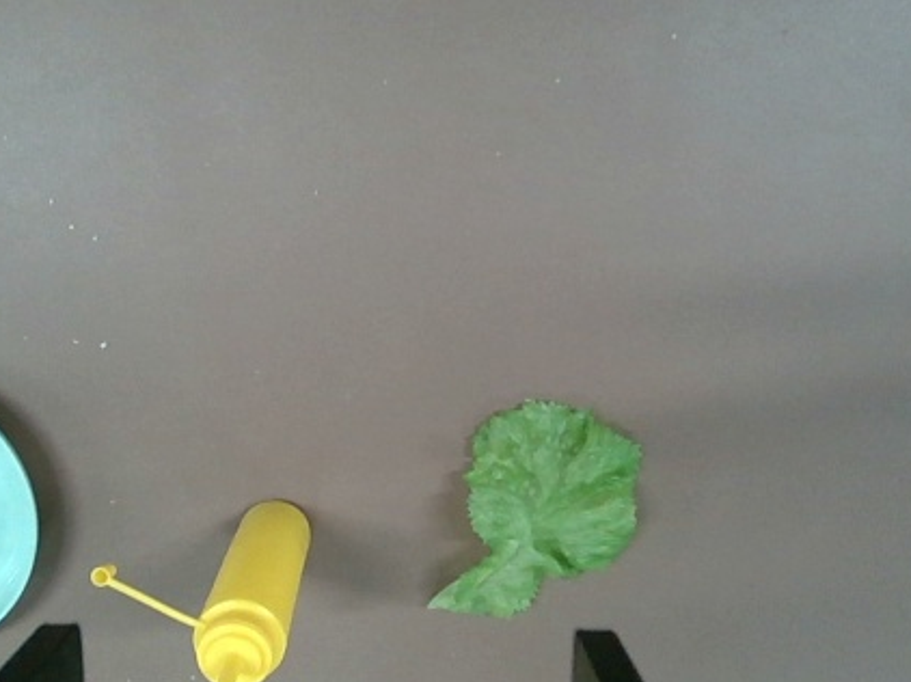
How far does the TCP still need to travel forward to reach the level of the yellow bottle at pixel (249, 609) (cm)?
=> 24.9 centimetres
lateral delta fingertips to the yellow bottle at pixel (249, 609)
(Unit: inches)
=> left 2.3 inches
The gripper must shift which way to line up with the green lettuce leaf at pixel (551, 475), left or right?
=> right
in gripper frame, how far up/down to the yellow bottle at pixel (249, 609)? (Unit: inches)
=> down 4.1 inches
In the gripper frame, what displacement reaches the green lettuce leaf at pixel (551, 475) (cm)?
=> right 11.7 centimetres, down 6.8 centimetres and forward 36.9 centimetres
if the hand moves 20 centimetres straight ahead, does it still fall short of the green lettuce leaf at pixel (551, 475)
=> yes
